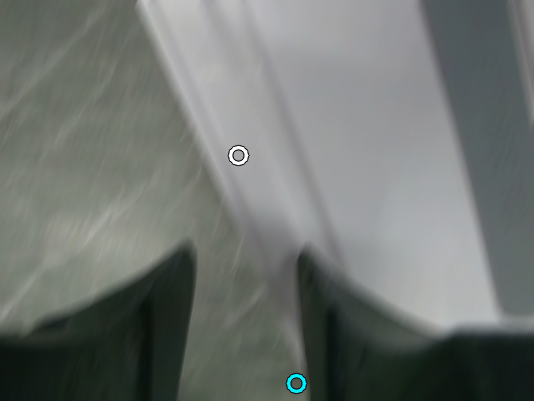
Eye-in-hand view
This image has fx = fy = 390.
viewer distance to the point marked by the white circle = 5.9 in
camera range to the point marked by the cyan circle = 13.8 in
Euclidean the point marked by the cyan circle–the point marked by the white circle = 10.8 in
